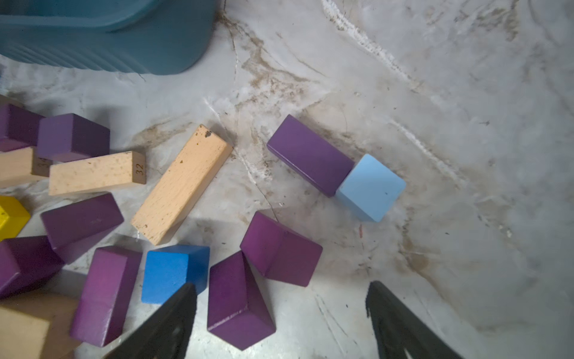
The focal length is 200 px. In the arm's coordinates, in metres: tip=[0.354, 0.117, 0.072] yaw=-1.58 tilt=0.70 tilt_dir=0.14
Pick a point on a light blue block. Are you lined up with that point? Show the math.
Light blue block: at (371, 187)
Going straight down, the gripper lands at: (291, 274)
Offset right in the image ~ 0.052 m
Offset up in the image ~ 0.051 m
Image right, in the arm's axes = (cos(yaw), sin(yaw)) = (cos(-1.58), sin(-1.58)) = (-0.009, -1.000)
Image up, in the arm's axes = (-sin(yaw), cos(yaw)) = (1.000, -0.009)
Move = offset right * image right + offset up * image up = 0.052 * (-0.009, -1.000) + 0.051 * (1.000, -0.009) = (0.051, -0.052) m
New position = tip + move = (0.354, 0.117) + (0.051, -0.052) = (0.405, 0.065) m
Length of the move = sqrt(0.051**2 + (-0.052)**2) = 0.073 m
Lined up (within 0.02 m)? 0.073 >= 0.02, so no
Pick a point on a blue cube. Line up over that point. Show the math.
Blue cube: at (176, 264)
Going straight down, the gripper lands at: (291, 274)
Offset right in the image ~ -0.073 m
Offset up in the image ~ 0.006 m
Image right, in the arm's axes = (cos(yaw), sin(yaw)) = (cos(-1.58), sin(-1.58)) = (-0.009, -1.000)
Image up, in the arm's axes = (-sin(yaw), cos(yaw)) = (1.000, -0.009)
Move = offset right * image right + offset up * image up = -0.073 * (-0.009, -1.000) + 0.006 * (1.000, -0.009) = (0.007, 0.073) m
New position = tip + move = (0.354, 0.117) + (0.007, 0.073) = (0.361, 0.190) m
Length of the move = sqrt(0.007**2 + 0.073**2) = 0.073 m
Lined up before the move (within 0.02 m)? 0.073 >= 0.02, so no
